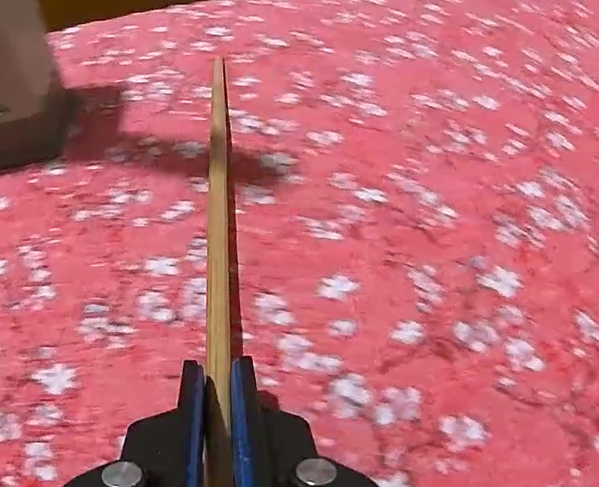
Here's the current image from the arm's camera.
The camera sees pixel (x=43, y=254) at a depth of 17.0 centimeters.
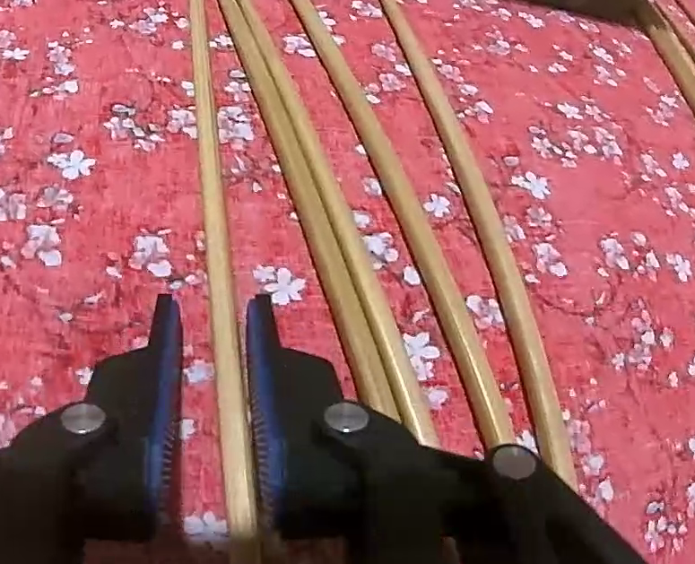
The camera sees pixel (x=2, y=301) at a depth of 11.6 centimeters.
